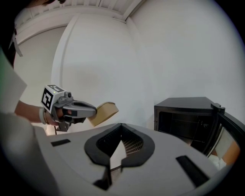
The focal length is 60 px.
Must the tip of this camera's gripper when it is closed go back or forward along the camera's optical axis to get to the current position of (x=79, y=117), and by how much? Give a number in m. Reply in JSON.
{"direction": "forward", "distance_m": 0.041}

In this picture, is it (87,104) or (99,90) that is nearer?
(87,104)

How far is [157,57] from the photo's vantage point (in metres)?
0.56

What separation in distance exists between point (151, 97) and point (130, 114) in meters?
0.35

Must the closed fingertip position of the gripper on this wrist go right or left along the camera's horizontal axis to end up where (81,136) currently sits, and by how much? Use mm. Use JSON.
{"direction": "left", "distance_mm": 39}

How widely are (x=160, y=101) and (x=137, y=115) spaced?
345 mm

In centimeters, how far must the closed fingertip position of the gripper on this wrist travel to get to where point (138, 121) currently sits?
72.6

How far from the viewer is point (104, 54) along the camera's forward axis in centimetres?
54.3

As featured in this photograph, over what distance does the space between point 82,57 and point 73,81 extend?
25.5 cm

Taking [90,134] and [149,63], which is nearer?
[90,134]

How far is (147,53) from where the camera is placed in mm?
649

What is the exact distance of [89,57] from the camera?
46.9 cm

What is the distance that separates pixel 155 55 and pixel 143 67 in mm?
229

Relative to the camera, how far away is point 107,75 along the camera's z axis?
0.56 meters

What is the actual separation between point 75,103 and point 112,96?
409 mm

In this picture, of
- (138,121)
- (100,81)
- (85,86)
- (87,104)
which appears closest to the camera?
(87,104)

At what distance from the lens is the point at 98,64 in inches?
20.18

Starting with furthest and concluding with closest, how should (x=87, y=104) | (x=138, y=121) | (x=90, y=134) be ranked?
(x=138, y=121) → (x=87, y=104) → (x=90, y=134)

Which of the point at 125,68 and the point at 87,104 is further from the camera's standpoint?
the point at 125,68

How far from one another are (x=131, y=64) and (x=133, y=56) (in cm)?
16.1

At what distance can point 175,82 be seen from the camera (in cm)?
46.1

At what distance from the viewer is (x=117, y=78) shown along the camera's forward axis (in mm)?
613

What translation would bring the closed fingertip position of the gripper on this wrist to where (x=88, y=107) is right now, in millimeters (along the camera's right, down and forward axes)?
(-104, -17, 66)

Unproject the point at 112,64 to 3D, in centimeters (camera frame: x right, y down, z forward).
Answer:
(-10.4, -35.2, 59.0)

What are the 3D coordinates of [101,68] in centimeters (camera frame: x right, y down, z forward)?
(-21.0, -28.0, 53.0)

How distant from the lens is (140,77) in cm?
78.4

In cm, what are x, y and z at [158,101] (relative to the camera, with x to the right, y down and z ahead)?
(44.0, 6.8, 65.0)
